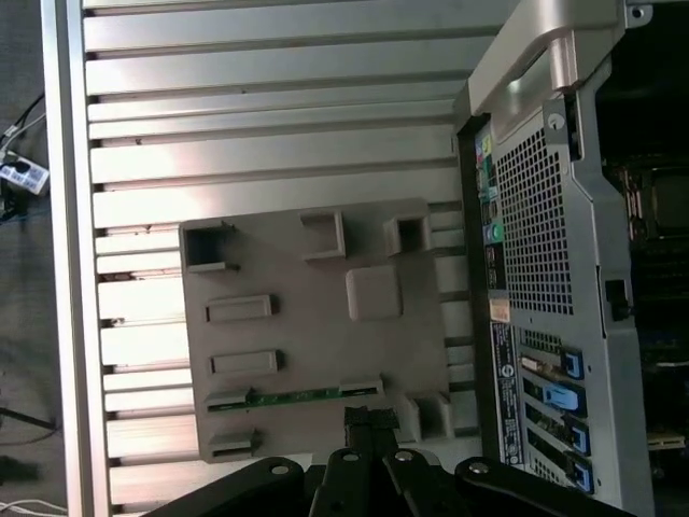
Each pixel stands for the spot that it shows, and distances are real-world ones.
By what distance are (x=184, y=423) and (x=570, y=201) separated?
340 mm

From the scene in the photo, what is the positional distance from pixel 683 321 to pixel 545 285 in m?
0.194

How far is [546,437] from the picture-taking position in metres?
0.311

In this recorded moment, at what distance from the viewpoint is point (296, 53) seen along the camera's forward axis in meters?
0.382

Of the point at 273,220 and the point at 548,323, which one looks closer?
the point at 548,323

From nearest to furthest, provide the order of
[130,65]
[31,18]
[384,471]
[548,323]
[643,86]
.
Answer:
[384,471] < [548,323] < [643,86] < [130,65] < [31,18]

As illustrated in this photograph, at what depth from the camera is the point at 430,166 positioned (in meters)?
0.382

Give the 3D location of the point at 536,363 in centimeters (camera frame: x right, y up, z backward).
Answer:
(13.7, -7.0, -30.0)

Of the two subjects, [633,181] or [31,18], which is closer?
[633,181]

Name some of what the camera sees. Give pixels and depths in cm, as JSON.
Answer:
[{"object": "grey holder tray", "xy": [324, 345], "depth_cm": 36.6}, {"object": "open computer case", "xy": [538, 270], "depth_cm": 27.1}]

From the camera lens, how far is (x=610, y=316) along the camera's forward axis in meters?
0.208

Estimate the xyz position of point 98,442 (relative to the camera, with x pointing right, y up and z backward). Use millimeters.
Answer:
(-210, -153, -364)

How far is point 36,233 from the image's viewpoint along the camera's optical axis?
120.0 centimetres

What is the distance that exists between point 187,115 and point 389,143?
0.181 metres

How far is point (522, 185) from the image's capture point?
0.285 meters

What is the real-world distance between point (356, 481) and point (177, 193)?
0.332 meters

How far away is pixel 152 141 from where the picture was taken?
37.8 centimetres

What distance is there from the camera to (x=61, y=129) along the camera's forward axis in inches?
14.75
